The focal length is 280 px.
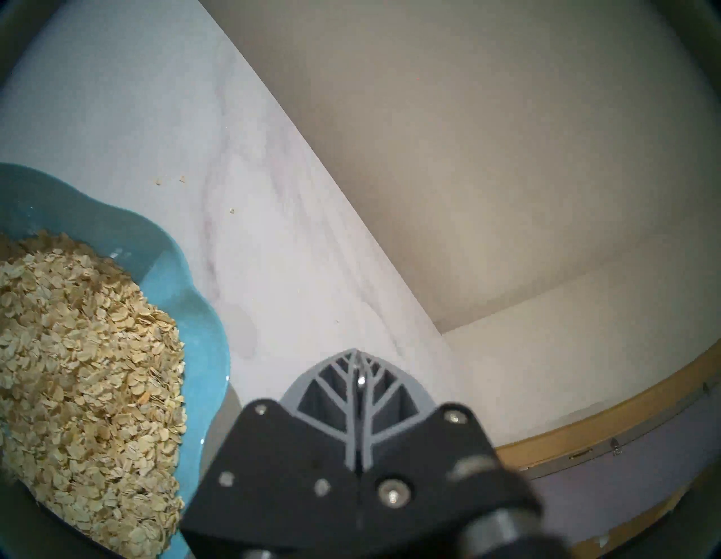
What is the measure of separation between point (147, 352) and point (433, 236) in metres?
0.99

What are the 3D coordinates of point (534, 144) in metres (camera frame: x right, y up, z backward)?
(0.567, 0.431, -0.802)

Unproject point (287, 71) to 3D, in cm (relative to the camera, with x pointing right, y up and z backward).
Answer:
(-19.9, 58.5, -70.4)

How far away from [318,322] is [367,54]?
0.74m

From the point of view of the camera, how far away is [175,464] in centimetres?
13.4

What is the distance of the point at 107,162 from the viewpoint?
20.0 centimetres

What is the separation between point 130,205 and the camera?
21.1cm

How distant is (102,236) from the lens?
156 mm

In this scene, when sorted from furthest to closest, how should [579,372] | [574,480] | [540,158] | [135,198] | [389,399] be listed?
[574,480]
[579,372]
[540,158]
[135,198]
[389,399]

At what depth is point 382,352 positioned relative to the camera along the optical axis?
55.0 centimetres

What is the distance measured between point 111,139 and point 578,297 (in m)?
1.49

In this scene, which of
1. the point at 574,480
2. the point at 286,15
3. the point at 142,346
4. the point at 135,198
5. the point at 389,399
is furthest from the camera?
the point at 574,480

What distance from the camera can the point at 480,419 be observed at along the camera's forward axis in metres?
1.01

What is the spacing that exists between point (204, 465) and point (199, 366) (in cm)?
7.5

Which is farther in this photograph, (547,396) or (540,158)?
(547,396)

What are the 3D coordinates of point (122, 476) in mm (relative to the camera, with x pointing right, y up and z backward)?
(-123, -104, -108)

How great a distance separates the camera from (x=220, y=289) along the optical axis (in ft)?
0.88

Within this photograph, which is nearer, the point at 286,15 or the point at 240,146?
the point at 240,146

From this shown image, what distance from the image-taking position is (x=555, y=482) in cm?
141.4

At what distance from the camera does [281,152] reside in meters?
0.54

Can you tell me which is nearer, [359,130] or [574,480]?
[359,130]

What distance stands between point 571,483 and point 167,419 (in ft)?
7.37

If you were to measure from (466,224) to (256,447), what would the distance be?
1.05 m
